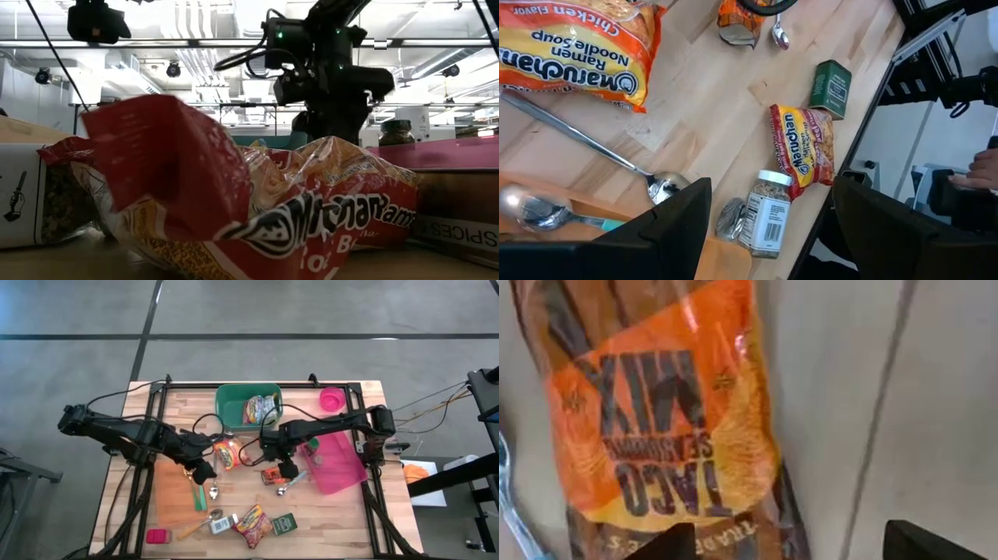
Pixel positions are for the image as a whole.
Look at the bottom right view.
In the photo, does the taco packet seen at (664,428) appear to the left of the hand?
yep

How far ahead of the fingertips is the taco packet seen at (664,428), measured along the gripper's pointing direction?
Still 0.028 metres.

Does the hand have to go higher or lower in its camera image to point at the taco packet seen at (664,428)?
Move the hand up.

